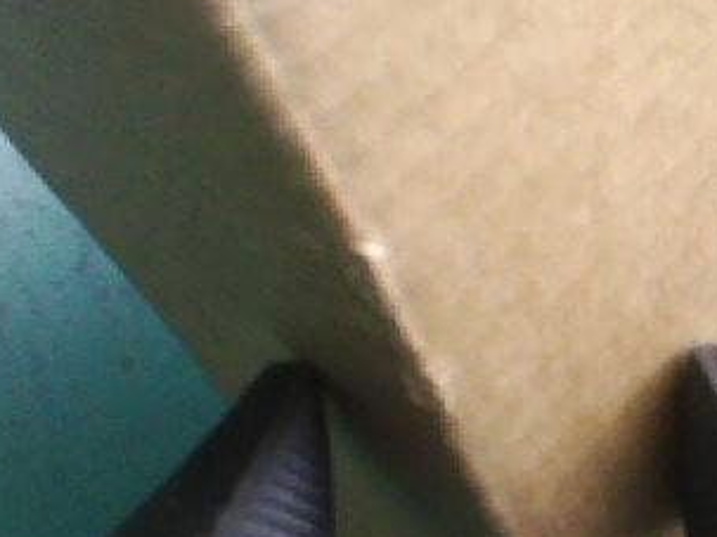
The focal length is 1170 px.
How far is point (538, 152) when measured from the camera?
0.308 ft

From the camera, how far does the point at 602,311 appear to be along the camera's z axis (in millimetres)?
105

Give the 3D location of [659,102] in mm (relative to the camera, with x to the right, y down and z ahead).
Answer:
(27, -15, 102)

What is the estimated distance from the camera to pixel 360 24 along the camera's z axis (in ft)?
0.260

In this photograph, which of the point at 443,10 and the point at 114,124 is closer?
the point at 443,10

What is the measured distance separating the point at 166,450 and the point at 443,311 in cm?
22.7

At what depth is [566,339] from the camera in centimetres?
10.3

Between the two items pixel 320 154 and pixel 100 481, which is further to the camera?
pixel 100 481

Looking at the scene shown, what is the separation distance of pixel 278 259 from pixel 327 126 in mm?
25

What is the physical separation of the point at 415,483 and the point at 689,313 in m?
0.032

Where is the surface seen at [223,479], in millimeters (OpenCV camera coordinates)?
(-10, 16, 96)

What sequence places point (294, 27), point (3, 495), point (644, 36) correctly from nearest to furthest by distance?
point (294, 27) < point (644, 36) < point (3, 495)

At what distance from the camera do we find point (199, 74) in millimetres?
84

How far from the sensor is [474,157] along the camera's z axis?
89mm

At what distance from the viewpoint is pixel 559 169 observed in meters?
0.096

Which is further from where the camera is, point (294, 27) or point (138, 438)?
point (138, 438)

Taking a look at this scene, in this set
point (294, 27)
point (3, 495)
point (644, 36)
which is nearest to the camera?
point (294, 27)

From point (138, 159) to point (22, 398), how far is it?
7.70 inches

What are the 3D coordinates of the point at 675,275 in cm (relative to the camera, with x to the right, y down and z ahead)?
(3.0, 0.1, 11.1)

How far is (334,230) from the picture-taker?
0.280ft

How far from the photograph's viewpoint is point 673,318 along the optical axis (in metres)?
0.112

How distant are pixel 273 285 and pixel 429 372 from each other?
2.2 centimetres

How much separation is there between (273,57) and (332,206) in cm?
1.3
